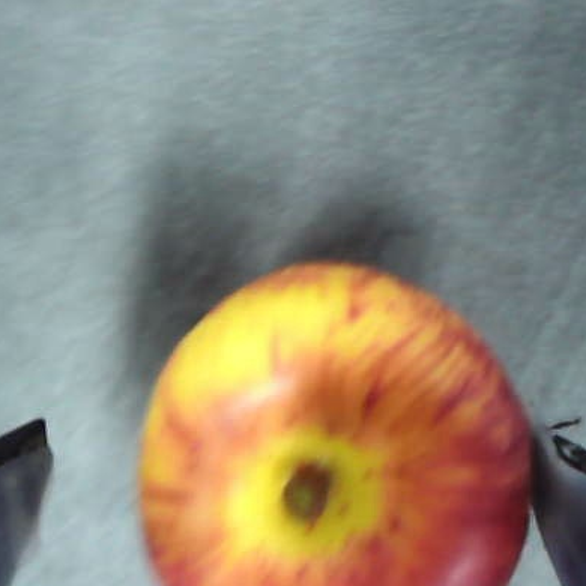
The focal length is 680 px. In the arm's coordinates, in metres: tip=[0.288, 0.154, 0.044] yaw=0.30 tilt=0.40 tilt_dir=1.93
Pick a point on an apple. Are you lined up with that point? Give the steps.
Apple: pixel (334, 469)
Where the gripper would land: (292, 439)
Offset right in the picture ≈ 0.007 m
Offset up in the picture ≈ 0.000 m
Picture right, in the arm's axes = (cos(yaw), sin(yaw)) = (cos(0.30), sin(0.30)) = (0.955, 0.296)
Picture up, in the arm's axes = (-sin(yaw), cos(yaw)) = (-0.296, 0.955)
Move = offset right × picture right + offset up × picture up = 0.007 × (0.955, 0.296) + 0.000 × (-0.296, 0.955) = (0.007, 0.002) m
Goal = tip + move = (0.288, 0.154) + (0.007, 0.002) = (0.295, 0.156) m
Distance to move = √(0.007² + 0.002²) = 0.007 m
Lined up (within 0.02 m)? 0.007 < 0.02, so yes
